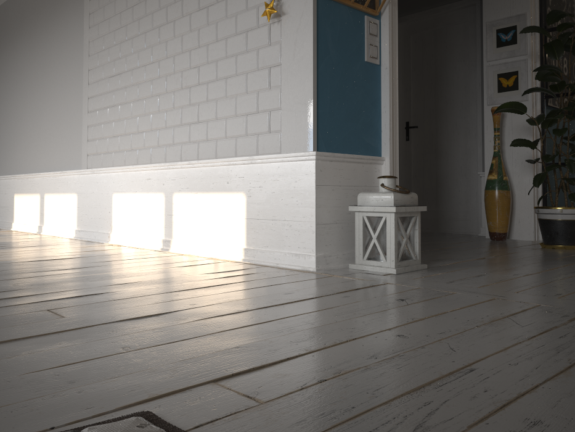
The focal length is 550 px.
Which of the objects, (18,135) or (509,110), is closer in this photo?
(509,110)

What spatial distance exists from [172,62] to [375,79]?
1409 mm

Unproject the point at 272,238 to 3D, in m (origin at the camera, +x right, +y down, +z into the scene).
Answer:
(-0.08, 0.12, 2.98)

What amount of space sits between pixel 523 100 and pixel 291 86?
2656mm

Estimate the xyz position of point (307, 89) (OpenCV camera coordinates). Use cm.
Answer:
(10, -64, 272)

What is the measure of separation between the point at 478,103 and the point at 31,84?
14.9 feet

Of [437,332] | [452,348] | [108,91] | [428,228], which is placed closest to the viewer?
[452,348]

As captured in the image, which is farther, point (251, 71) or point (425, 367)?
point (251, 71)

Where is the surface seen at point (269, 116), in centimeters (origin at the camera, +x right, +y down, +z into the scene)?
(-10, -54, 294)

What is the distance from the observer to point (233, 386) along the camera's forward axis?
112 cm

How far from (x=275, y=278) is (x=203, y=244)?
39.6 inches

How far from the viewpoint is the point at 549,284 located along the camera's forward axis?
7.70 ft

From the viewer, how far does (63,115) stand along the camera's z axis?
5.01 m

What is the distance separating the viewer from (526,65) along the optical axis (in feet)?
14.8

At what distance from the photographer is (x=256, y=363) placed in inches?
49.2

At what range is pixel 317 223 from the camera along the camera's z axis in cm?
275

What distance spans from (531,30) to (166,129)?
9.07ft

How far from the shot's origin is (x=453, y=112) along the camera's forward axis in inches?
214

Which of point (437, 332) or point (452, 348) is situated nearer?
point (452, 348)

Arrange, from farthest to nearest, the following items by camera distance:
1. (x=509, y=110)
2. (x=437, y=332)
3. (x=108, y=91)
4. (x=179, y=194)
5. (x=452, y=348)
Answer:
(x=108, y=91)
(x=509, y=110)
(x=179, y=194)
(x=437, y=332)
(x=452, y=348)

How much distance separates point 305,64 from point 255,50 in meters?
0.43

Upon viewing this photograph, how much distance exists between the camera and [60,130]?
16.6ft

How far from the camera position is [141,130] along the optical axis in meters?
3.92
